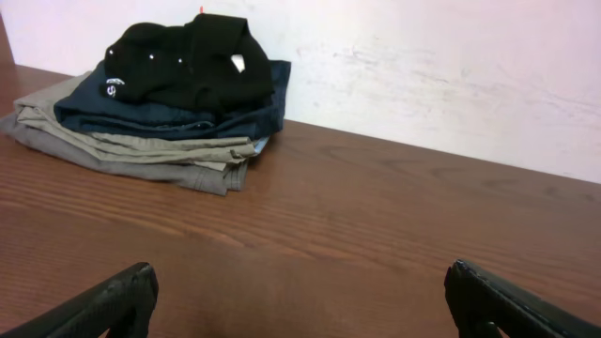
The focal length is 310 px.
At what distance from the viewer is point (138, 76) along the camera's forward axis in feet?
1.241

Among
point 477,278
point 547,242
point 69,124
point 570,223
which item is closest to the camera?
point 477,278

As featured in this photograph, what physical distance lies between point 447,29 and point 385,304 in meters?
0.458

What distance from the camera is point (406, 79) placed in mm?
554

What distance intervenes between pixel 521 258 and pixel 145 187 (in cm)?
47.9

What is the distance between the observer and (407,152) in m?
0.587

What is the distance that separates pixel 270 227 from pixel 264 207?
0.036m

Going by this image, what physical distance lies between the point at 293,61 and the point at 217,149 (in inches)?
10.16

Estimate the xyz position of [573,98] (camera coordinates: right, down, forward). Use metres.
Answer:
(0.499, -0.132, 0.558)

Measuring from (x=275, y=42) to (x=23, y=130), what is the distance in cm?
37.6

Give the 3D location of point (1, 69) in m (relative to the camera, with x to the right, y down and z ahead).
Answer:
(-0.543, -0.181, 0.545)

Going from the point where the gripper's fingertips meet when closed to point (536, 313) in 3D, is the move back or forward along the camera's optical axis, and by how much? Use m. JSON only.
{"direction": "back", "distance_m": 0.031}

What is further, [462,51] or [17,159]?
[462,51]

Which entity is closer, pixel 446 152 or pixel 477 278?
pixel 477 278

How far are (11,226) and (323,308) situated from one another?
11.60 inches

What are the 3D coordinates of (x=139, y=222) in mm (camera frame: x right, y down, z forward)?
(-169, 54, 313)

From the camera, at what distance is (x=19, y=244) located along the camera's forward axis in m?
0.264

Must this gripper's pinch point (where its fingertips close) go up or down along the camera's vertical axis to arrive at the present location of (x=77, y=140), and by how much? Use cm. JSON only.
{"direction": "up", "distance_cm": 6.8}

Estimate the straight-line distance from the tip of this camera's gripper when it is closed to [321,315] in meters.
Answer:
0.196

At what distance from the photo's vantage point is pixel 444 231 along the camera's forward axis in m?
0.404

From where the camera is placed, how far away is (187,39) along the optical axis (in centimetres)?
42.6

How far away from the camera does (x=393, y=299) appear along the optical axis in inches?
11.63

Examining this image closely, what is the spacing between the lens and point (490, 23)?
0.503 metres

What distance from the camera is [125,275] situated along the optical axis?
0.080m

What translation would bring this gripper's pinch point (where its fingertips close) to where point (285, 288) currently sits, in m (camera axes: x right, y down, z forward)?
(-0.015, 0.077, 0.187)

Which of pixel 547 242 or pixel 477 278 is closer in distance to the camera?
pixel 477 278

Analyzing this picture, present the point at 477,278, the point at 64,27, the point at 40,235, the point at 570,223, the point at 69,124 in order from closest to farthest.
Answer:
the point at 477,278 → the point at 40,235 → the point at 69,124 → the point at 570,223 → the point at 64,27
